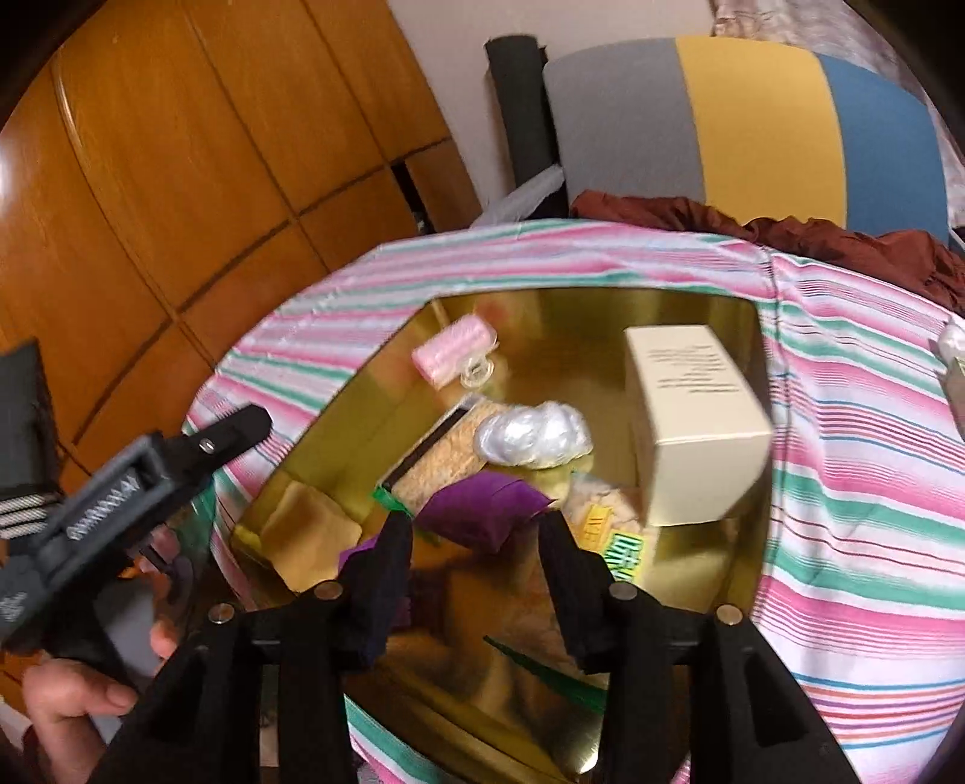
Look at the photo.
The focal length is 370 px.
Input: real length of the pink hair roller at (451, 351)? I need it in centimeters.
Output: 7.2 cm
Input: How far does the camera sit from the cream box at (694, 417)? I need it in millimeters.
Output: 124 mm
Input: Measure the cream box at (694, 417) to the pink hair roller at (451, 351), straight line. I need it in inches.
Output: 8.3 in
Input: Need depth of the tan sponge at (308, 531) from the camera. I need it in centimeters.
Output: 20.6 cm
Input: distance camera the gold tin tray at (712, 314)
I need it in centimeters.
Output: 20.1 cm
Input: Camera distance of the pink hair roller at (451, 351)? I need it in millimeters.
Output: 300 mm
